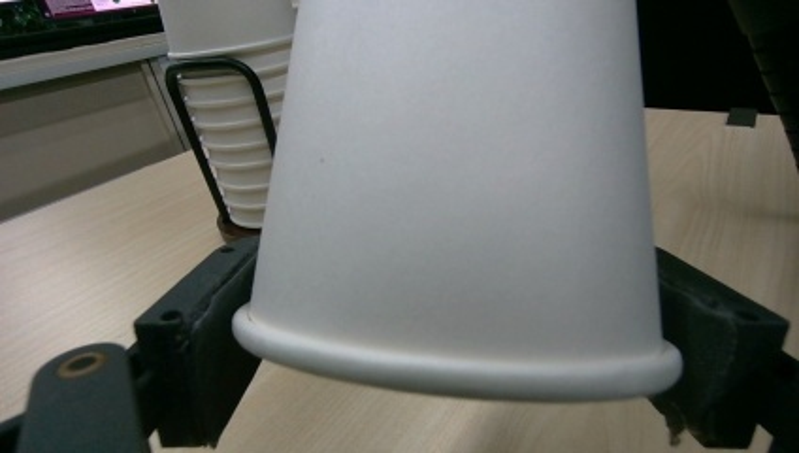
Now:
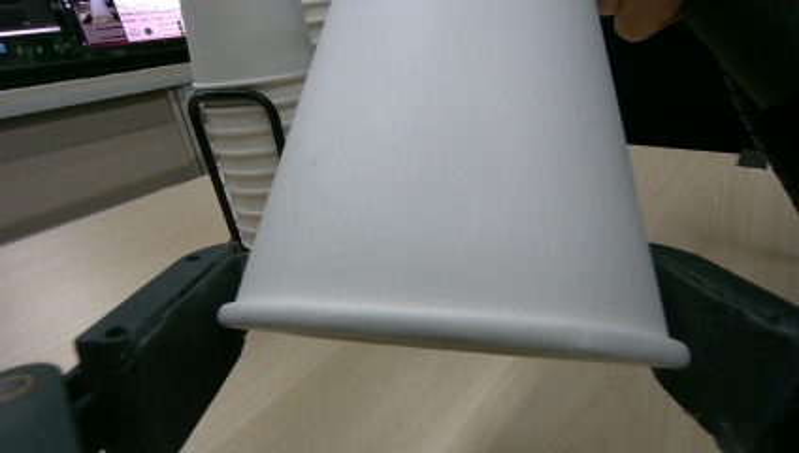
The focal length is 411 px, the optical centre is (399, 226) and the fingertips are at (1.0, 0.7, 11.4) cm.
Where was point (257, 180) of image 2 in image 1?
[242, 153]
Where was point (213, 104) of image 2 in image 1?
[192, 75]
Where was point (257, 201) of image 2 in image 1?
[243, 175]
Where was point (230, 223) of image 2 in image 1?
[217, 199]
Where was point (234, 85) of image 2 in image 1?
[213, 54]
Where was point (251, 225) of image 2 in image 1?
[238, 201]
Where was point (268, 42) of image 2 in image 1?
[246, 5]
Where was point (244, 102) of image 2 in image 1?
[224, 72]
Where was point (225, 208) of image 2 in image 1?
[211, 184]
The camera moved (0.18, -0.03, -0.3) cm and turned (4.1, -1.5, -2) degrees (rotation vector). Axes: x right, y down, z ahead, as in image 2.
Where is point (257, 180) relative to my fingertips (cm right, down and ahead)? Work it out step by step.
Same point in image 1: (242, 153)
Lens distortion: small
With the camera's turn undone = (242, 153) rotated by (-4.1, 1.5, 2) degrees = (258, 178)
Parallax in y = 178 - 180 = -2 px, too small to triangulate
Depth by eye: about 27.5 cm
Right of the camera = (x - centre x) * depth / focal length = (257 - 399) * 27.5 / 411 = -9.5 cm
Down from the camera = (y - centre y) * depth / focal length = (180 - 226) * 27.5 / 411 = -3.1 cm
From the fingertips = (right, down, depth) - fingertips = (-9.5, -3.1, 27.5) - (1.0, 0.7, 11.4) = (-10.5, -3.8, 16.1) cm
Between the fingers? no
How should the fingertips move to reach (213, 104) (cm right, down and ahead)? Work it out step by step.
Same point in image 1: (192, 75)
Lens distortion: small
With the camera's turn undone = (192, 75) rotated by (-4.1, 1.5, 2) degrees = (215, 103)
Parallax in x = 215 - 213 = 2 px, too small to triangulate
Depth by eye: about 26.1 cm
Right of the camera = (x - centre x) * depth / focal length = (213 - 399) * 26.1 / 411 = -11.8 cm
Down from the camera = (y - centre y) * depth / focal length = (104 - 226) * 26.1 / 411 = -7.7 cm
From the fingertips = (right, down, depth) - fingertips = (-11.8, -7.7, 26.1) - (1.0, 0.7, 11.4) = (-12.8, -8.4, 14.7) cm
Between the fingers? no
